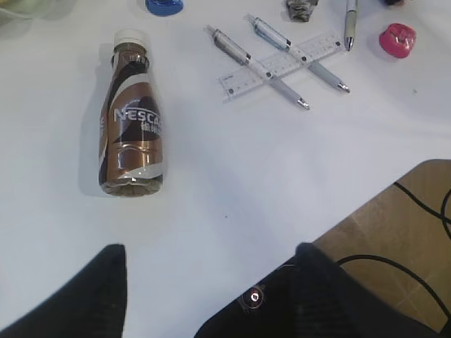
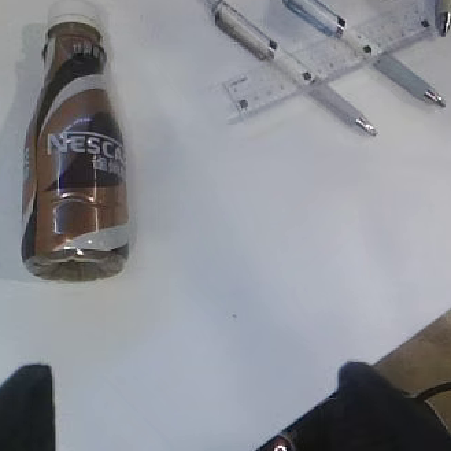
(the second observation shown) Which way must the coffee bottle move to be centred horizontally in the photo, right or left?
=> right
